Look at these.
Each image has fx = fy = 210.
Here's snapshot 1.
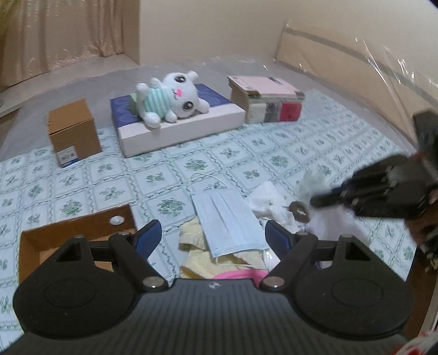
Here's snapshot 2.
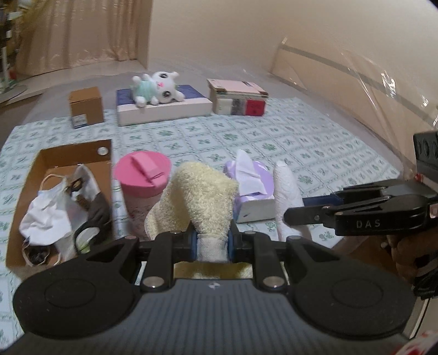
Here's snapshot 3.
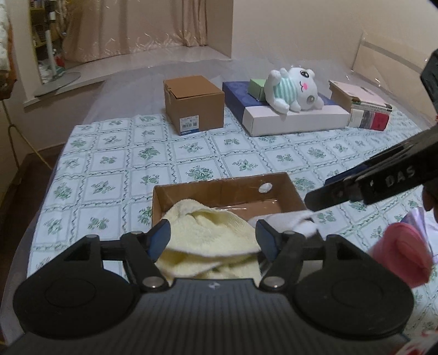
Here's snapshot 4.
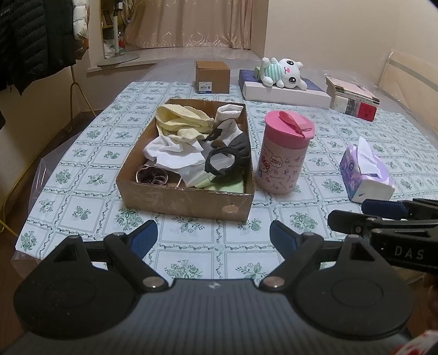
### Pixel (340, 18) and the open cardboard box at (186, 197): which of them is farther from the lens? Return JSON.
{"answer": "pixel (340, 18)"}

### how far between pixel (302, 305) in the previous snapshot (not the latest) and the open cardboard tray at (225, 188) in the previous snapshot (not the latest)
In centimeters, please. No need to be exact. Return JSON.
{"answer_cm": 28}

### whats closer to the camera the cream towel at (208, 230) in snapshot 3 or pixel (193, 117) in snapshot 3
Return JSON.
{"answer": "cream towel at (208, 230) in snapshot 3"}

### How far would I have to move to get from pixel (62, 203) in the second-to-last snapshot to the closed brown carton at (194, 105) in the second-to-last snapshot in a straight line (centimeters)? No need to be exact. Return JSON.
{"answer_cm": 37}

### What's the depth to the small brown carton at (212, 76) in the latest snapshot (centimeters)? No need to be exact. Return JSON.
{"answer_cm": 71}

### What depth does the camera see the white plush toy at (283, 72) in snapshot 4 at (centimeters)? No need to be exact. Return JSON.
{"answer_cm": 67}

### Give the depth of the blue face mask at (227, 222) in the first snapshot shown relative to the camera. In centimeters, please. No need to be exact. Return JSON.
{"answer_cm": 32}

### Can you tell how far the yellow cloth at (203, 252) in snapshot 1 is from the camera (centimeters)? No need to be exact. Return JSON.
{"answer_cm": 30}

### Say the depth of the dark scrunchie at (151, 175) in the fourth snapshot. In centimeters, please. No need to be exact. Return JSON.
{"answer_cm": 36}

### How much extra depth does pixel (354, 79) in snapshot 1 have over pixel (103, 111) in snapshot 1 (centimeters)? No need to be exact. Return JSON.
{"answer_cm": 50}

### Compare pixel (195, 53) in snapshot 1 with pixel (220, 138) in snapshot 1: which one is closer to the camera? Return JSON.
{"answer": "pixel (220, 138) in snapshot 1"}

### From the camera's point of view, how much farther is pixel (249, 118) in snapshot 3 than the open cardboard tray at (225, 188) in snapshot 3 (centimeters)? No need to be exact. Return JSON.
{"answer_cm": 18}

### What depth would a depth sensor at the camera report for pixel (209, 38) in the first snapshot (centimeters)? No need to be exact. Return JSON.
{"answer_cm": 121}

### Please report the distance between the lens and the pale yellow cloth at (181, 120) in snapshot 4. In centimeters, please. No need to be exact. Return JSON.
{"answer_cm": 45}

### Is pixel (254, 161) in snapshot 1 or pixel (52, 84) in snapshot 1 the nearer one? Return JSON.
{"answer": "pixel (254, 161) in snapshot 1"}

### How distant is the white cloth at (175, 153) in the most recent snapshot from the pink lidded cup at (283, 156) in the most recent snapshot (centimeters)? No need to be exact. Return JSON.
{"answer_cm": 20}

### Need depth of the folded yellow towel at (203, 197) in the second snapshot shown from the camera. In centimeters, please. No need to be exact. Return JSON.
{"answer_cm": 13}

